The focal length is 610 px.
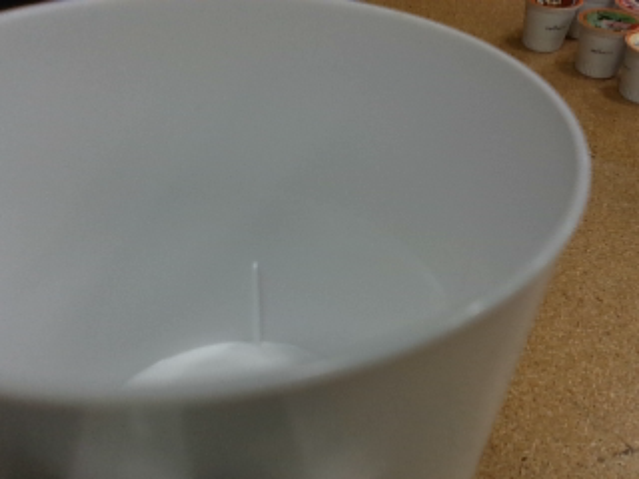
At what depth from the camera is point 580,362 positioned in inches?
12.00

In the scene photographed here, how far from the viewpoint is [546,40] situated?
54.4 cm

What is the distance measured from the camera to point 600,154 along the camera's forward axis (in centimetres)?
43.8

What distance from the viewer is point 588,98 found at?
49.6 cm

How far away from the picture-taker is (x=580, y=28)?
1.682ft

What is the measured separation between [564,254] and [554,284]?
0.090 ft

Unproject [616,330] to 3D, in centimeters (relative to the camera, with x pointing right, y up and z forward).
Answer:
(14.9, -4.8, 32.0)

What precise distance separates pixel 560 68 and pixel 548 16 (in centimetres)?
4.5

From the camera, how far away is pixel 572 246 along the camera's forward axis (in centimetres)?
36.7

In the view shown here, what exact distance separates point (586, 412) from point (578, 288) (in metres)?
0.08

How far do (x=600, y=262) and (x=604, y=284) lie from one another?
0.02 metres

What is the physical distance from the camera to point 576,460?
0.877 ft

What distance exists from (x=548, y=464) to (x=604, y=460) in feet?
0.08

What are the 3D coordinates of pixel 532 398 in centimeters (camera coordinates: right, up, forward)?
(9.5, -7.5, 28.9)

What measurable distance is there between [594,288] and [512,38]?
314 millimetres

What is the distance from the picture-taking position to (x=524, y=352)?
309 mm

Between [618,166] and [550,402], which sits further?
[618,166]

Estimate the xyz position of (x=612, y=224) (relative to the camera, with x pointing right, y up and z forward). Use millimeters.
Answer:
(175, 9, 382)

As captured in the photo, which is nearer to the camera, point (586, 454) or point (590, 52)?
point (586, 454)

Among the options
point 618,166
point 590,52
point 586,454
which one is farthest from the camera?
point 590,52

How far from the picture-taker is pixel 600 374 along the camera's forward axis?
300 mm

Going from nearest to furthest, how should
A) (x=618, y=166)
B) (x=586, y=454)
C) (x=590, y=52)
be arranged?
(x=586, y=454) → (x=618, y=166) → (x=590, y=52)
